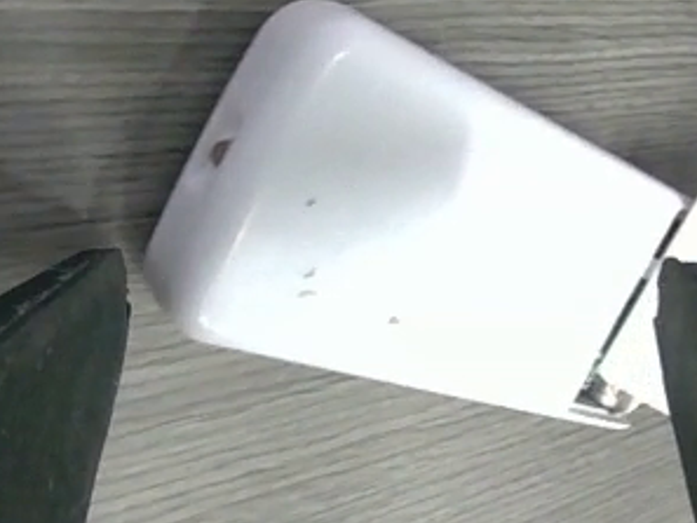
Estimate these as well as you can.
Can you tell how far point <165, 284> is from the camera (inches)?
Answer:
5.9 in.
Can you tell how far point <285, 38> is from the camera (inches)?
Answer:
5.6 in.
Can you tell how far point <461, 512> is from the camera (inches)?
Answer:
9.5 in.
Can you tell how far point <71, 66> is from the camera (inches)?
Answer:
5.5 in.
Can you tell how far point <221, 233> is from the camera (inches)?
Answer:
5.7 in.
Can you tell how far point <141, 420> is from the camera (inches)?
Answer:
6.9 in.
